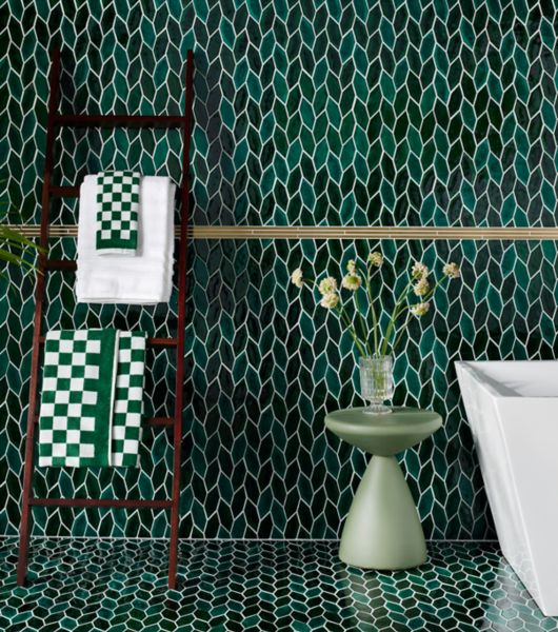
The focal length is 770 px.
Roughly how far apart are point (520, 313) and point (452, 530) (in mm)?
1029

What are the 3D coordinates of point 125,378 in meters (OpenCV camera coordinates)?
(-0.62, 0.25, 3.11)

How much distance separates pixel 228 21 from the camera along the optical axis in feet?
11.6

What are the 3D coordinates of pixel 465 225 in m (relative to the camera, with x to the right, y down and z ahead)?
(0.85, -0.41, 3.52)

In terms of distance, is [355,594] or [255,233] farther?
[255,233]

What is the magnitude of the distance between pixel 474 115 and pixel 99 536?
8.40 ft

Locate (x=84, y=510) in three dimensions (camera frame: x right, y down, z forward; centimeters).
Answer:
(-88, 88, 348)

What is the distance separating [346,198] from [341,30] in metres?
0.78

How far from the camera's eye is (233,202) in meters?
3.52

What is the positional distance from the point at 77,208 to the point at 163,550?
1570 mm

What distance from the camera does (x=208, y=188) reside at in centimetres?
352

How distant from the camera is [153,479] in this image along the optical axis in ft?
11.4

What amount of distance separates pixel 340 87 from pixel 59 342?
170 centimetres

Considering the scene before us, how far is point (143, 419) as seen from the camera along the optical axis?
3154 mm

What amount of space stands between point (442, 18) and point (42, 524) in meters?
2.94

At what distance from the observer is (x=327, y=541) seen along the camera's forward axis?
11.4 feet

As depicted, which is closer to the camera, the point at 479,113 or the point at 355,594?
the point at 355,594

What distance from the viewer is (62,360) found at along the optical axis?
312cm

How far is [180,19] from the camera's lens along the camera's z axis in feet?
11.6

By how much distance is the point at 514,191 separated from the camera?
353cm
